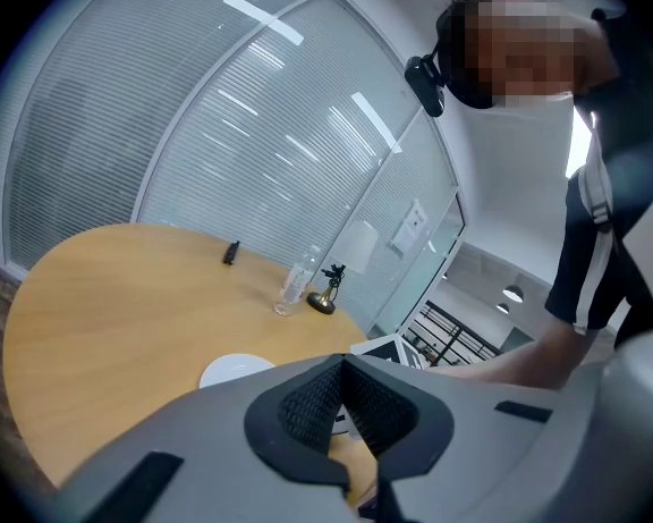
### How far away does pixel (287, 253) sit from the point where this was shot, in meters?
Close to 1.037 m.

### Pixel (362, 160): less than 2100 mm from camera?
Yes.

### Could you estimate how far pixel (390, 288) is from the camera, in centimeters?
It's roughly 181.1 cm from the lens.

